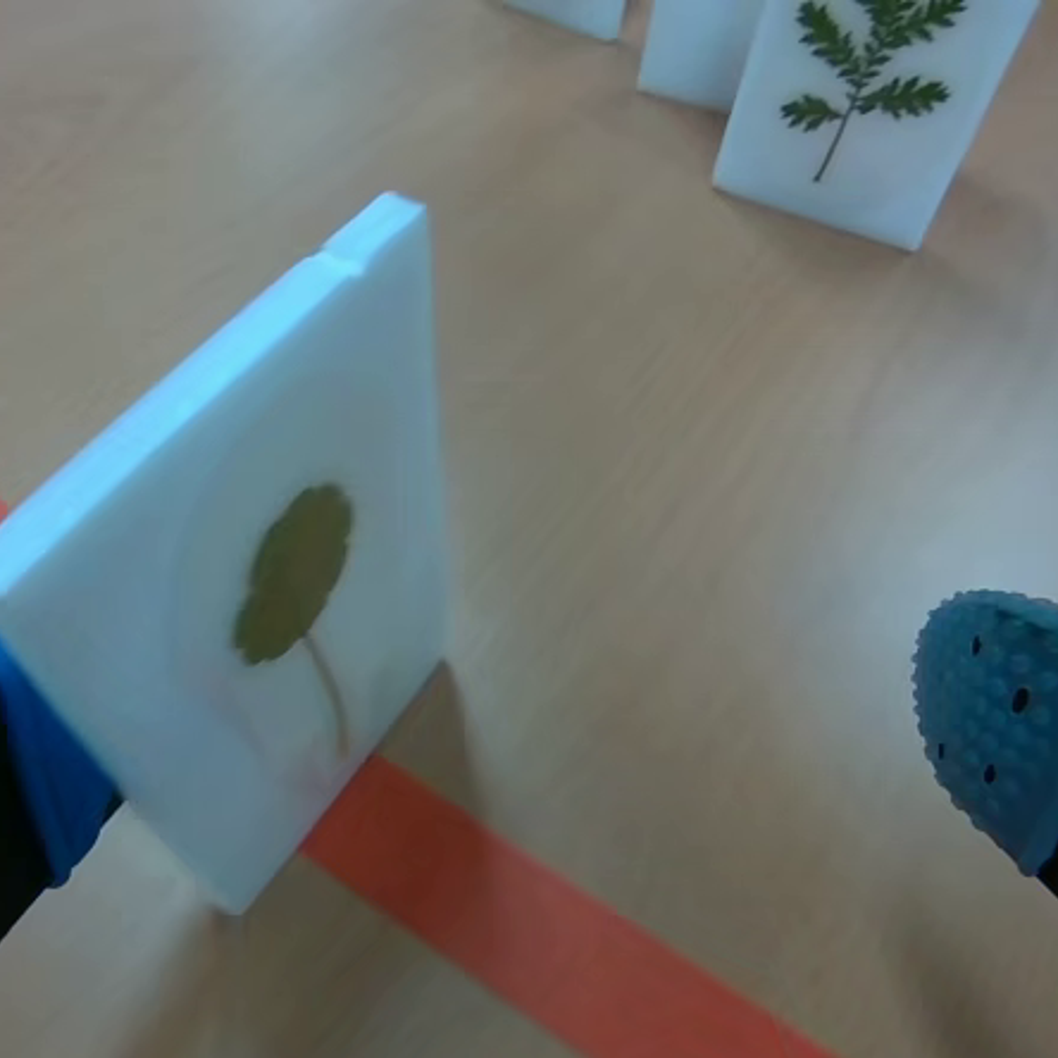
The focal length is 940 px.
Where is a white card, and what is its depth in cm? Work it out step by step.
Pixel: (849, 148)
Edges: (752, 52), (975, 127)
Span in the image = sqrt((975 - 752)^2 + (127 - 52)^2) = 235 px
True span ≈ 5.5 cm
Distance from the camera = focal length * true span / span in the image = 940 * 5.5 / 235 = 22.0 cm
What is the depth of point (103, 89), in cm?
26.7
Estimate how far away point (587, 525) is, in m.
0.181
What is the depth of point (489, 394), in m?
0.201
